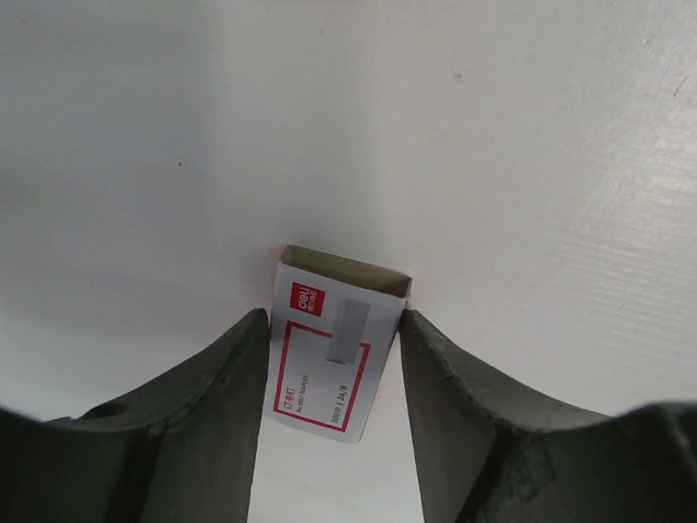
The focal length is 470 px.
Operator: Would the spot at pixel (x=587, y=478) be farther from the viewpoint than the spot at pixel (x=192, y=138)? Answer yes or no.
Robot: No
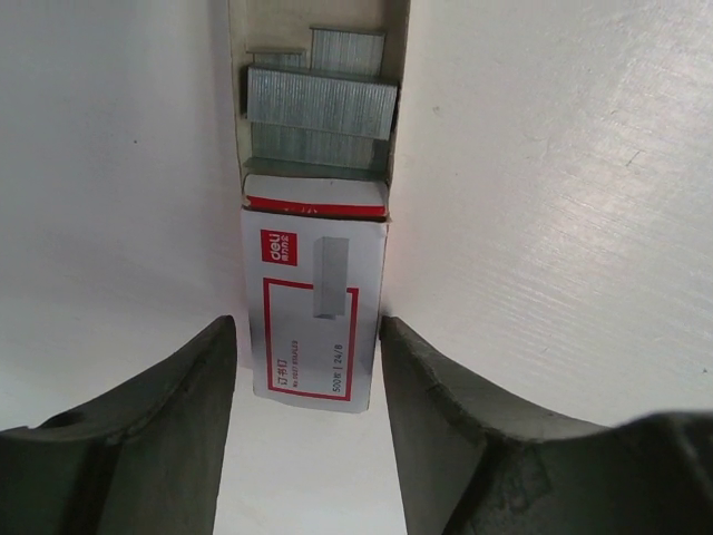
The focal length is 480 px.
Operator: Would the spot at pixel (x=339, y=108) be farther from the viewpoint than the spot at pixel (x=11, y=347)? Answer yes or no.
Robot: No
